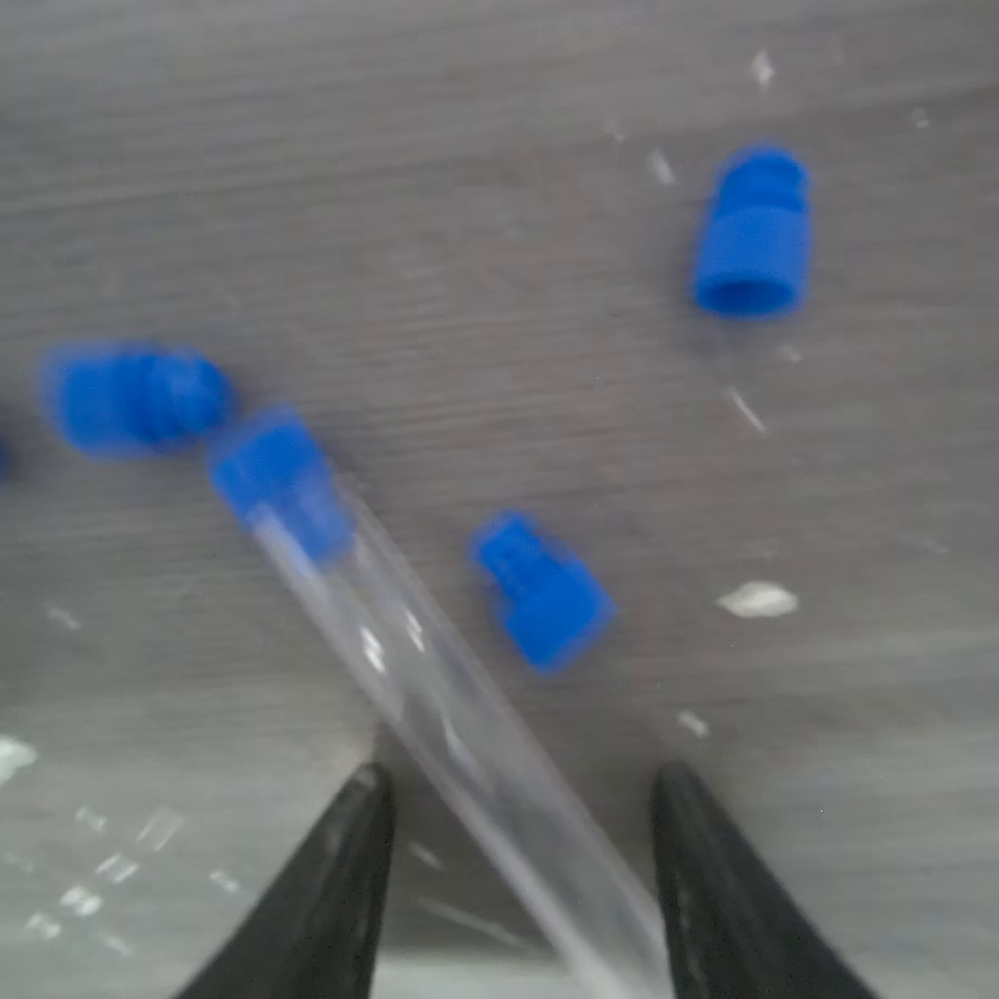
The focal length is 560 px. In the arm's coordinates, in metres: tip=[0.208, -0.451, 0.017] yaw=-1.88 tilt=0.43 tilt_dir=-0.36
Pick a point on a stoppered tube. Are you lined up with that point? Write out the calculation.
Stoppered tube: pixel (433, 718)
Spot straight below the gripper: (507, 797)
Offset right in the picture ~ -0.013 m
Offset up in the picture ~ 0.014 m
Picture right, in the arm's axes = (cos(yaw), sin(yaw)) = (cos(-1.88), sin(-1.88)) = (-0.304, -0.953)
Picture up, in the arm's axes = (-sin(yaw), cos(yaw)) = (0.953, -0.304)
Move = offset right * picture right + offset up * picture up = -0.013 * (-0.304, -0.953) + 0.014 * (0.953, -0.304) = (0.017, 0.008) m
Goal = tip + move = (0.208, -0.451) + (0.017, 0.008) = (0.225, -0.443) m
Length of the move = sqrt(0.017**2 + 0.008**2) = 0.019 m
Lined up (within 0.02 m)? 0.019 < 0.02, so yes
